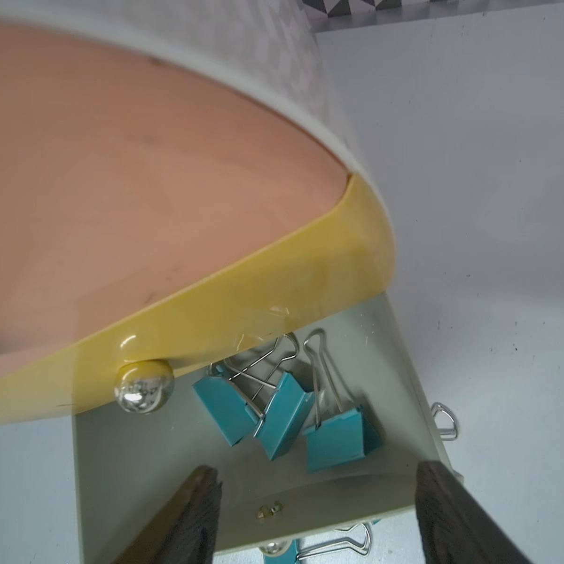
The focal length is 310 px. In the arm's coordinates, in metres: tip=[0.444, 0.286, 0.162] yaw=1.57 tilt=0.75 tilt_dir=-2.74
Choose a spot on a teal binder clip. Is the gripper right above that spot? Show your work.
Teal binder clip: at (341, 439)
Spot straight below the gripper: (356, 423)
Error right in the image ≈ -0.010 m
Error up in the image ≈ -0.009 m
Image right, in the arm's axes = (cos(yaw), sin(yaw)) = (cos(1.57), sin(1.57)) = (0.001, 1.000)
Image up, in the arm's axes = (-sin(yaw), cos(yaw)) = (-1.000, 0.001)
Move = error right × image right + error up × image up = -0.010 × (0.001, 1.000) + (-0.009) × (-1.000, 0.001) = (0.009, -0.010) m
Goal = tip + move = (0.444, 0.286) + (0.009, -0.010) = (0.453, 0.276) m
Distance to move = √(0.009² + (-0.010)²) = 0.013 m
Lined up (within 0.02 m)? 0.013 < 0.02, so yes
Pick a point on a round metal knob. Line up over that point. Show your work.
Round metal knob: at (144, 386)
Spot straight below the gripper: (356, 423)
Error right in the image ≈ -0.069 m
Error up in the image ≈ 0.022 m
Image right, in the arm's axes = (cos(yaw), sin(yaw)) = (cos(1.57), sin(1.57)) = (0.001, 1.000)
Image up, in the arm's axes = (-sin(yaw), cos(yaw)) = (-1.000, 0.001)
Move = error right × image right + error up × image up = -0.069 × (0.001, 1.000) + 0.022 × (-1.000, 0.001) = (-0.022, -0.069) m
Goal = tip + move = (0.444, 0.286) + (-0.022, -0.069) = (0.422, 0.217) m
Distance to move = √((-0.022)² + (-0.069)²) = 0.072 m
Lined up to begin with (within 0.02 m)? 0.072 ≥ 0.02, so no
